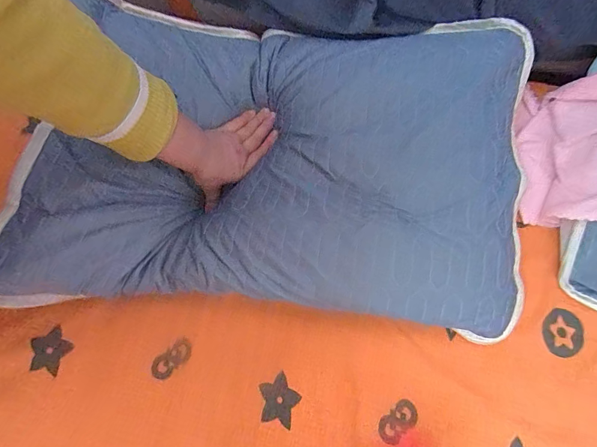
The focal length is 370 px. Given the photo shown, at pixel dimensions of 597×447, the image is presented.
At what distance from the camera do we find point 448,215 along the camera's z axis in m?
0.407

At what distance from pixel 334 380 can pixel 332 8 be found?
1.586ft

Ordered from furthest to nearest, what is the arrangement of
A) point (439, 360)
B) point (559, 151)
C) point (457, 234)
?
point (559, 151) > point (439, 360) > point (457, 234)

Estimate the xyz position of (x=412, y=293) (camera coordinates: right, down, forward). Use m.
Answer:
(0.132, 0.080, 0.411)

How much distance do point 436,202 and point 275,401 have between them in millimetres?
304

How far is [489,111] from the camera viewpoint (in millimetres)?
453

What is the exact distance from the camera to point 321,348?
0.458 metres

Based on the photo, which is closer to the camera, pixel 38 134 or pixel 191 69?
pixel 38 134

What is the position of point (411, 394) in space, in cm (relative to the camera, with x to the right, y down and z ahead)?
(14.0, 21.0, 44.1)

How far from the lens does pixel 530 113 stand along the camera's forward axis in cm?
54.4

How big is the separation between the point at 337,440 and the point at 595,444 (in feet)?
1.020

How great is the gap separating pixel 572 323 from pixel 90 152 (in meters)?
0.651

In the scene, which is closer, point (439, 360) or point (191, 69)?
point (439, 360)

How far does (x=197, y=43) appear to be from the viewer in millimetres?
536

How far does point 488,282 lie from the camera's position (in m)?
0.411

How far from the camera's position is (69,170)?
0.455 metres

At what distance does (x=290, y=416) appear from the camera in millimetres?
437

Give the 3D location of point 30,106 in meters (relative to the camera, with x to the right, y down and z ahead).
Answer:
(-0.208, -0.092, 0.302)

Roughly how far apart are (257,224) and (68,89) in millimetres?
226

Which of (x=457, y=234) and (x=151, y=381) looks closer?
(x=457, y=234)

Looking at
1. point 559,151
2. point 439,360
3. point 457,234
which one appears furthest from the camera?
point 559,151

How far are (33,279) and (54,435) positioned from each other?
0.183 meters

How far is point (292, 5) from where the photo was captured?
19.31 inches
